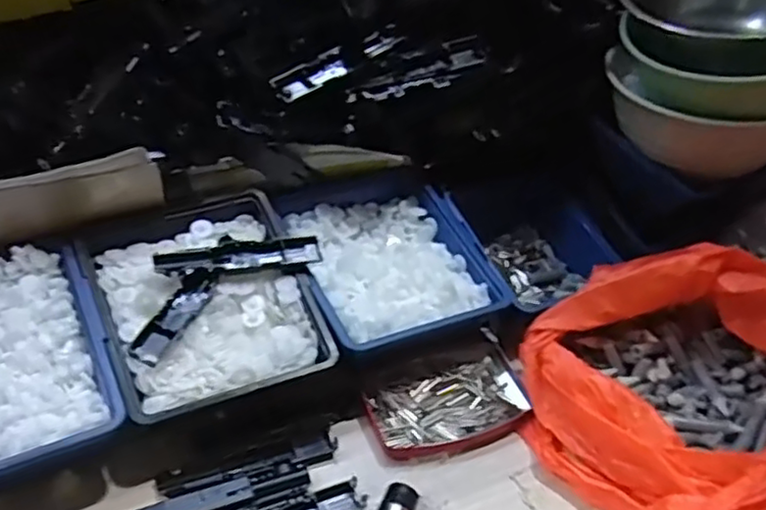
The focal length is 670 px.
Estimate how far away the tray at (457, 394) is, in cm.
50.3
